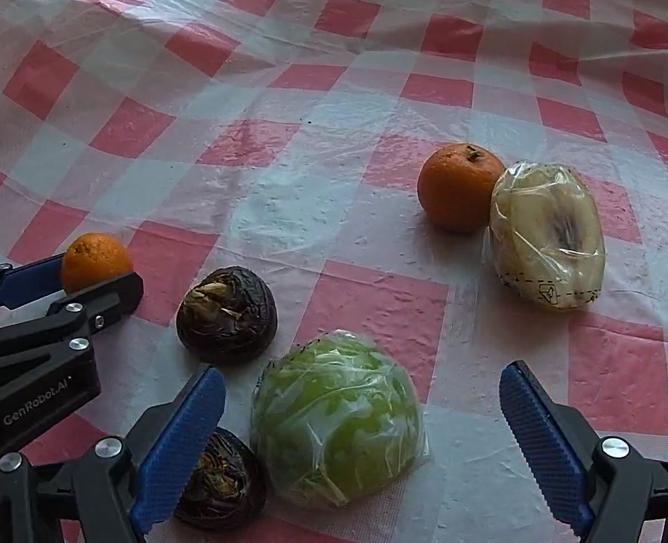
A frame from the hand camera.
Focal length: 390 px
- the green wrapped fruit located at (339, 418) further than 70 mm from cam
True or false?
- True.
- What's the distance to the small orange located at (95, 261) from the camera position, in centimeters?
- 15.1 cm.
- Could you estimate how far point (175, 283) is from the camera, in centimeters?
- 17.7 cm.
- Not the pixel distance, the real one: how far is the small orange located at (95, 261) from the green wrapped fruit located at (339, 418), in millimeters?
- 128 mm.
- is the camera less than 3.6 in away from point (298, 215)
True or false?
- False.
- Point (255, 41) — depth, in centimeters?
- 32.9 cm.
